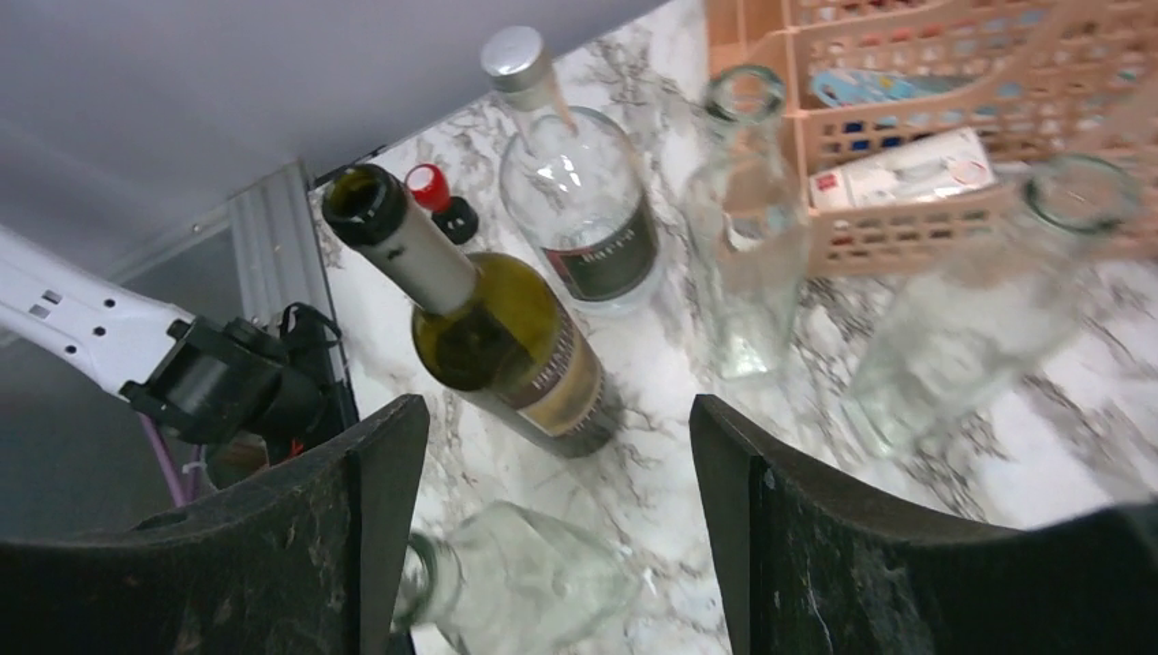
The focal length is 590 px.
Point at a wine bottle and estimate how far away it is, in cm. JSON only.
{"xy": [500, 344], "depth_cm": 27.2}
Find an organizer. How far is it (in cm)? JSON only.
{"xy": [1050, 55], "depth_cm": 35.0}
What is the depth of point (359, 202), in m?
0.199
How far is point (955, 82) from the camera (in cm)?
43.7
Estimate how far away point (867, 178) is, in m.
0.419
